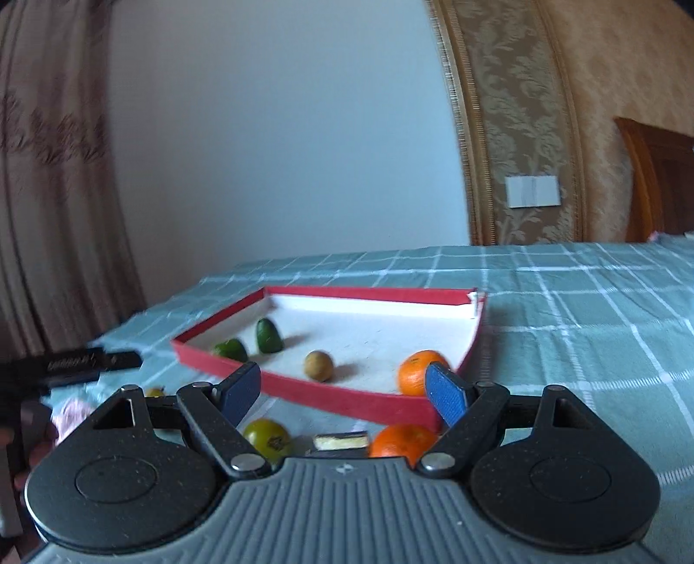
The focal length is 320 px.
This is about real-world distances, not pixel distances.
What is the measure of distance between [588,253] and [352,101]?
0.74 metres

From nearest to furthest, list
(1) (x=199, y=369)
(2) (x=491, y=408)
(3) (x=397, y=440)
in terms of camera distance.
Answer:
(2) (x=491, y=408) < (3) (x=397, y=440) < (1) (x=199, y=369)

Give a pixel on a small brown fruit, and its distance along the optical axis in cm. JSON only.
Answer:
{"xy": [319, 365], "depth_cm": 27.9}

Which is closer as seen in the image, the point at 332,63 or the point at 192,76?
the point at 332,63

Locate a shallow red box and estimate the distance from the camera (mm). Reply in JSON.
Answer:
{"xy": [347, 401], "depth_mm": 226}

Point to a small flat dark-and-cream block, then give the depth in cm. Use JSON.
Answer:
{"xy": [341, 441], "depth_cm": 17.5}

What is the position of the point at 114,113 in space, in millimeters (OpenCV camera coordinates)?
(-917, -701, 918)

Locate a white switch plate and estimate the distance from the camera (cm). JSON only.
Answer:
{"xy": [532, 191], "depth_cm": 78.5}

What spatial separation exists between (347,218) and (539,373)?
789mm

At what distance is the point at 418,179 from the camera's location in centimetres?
87.6

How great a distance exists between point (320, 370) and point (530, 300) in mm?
282

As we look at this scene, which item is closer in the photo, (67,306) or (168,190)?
(67,306)

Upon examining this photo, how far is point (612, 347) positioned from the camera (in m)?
0.23

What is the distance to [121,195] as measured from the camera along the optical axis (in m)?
1.02

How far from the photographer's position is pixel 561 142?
727 millimetres

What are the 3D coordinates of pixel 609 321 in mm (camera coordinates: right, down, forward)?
(301, 37, 273)

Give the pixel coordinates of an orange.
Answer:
[420,371]

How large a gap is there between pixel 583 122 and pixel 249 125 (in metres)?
1.09

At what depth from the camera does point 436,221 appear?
90.3 centimetres

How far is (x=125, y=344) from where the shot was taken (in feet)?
1.48

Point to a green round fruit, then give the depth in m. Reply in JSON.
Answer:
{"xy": [267, 436], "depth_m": 0.191}

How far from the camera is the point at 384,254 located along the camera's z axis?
71.4 cm

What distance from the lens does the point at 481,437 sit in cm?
6.4
